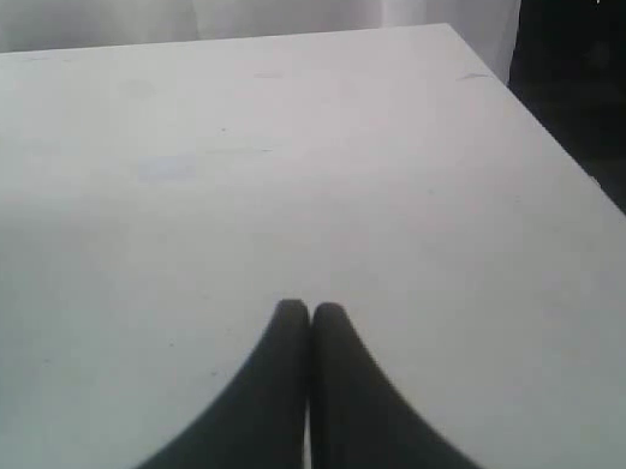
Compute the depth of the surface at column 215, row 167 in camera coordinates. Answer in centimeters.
46.6 centimeters
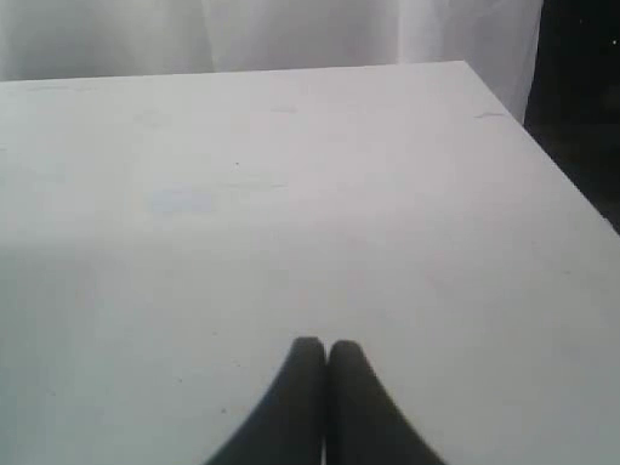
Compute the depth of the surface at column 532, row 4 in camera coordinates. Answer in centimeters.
80.1 centimeters
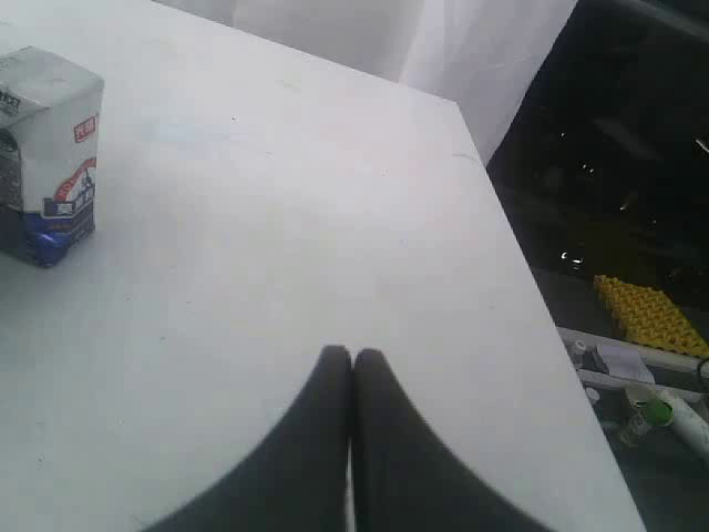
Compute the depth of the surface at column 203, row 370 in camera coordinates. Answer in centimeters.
29.7 centimeters
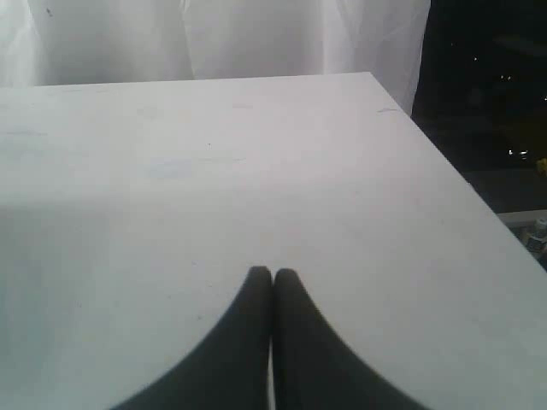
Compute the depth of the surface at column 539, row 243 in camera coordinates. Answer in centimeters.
84.1 centimeters
